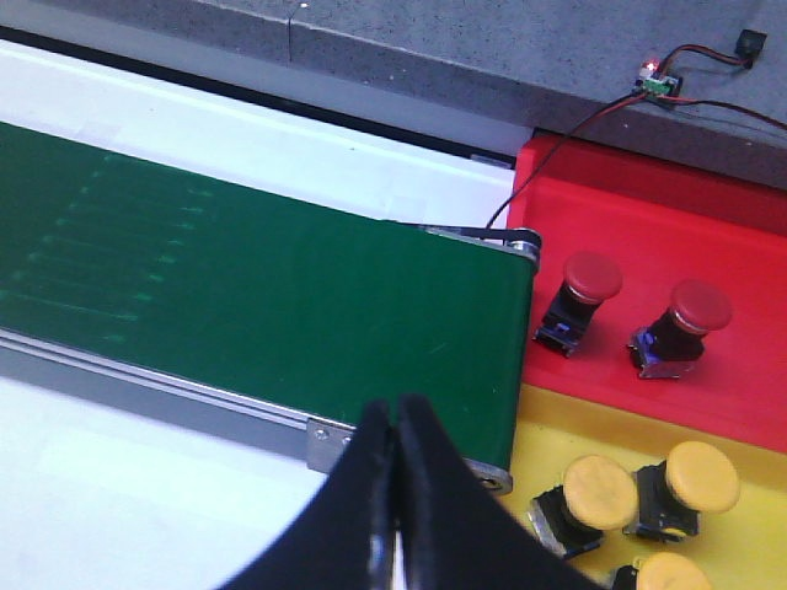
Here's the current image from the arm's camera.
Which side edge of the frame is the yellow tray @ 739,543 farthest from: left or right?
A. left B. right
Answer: A
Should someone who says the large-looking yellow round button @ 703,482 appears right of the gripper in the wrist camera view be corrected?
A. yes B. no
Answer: B
